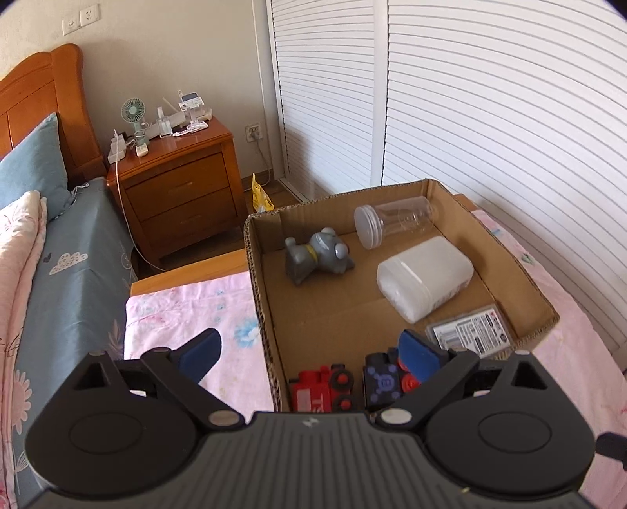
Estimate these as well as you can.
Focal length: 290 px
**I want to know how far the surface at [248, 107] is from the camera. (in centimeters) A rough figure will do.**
125

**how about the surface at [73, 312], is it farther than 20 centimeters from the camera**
Yes

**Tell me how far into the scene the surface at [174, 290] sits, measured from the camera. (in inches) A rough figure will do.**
14

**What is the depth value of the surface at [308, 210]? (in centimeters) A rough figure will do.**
34

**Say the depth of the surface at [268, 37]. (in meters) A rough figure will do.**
1.02

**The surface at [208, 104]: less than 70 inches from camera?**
Yes

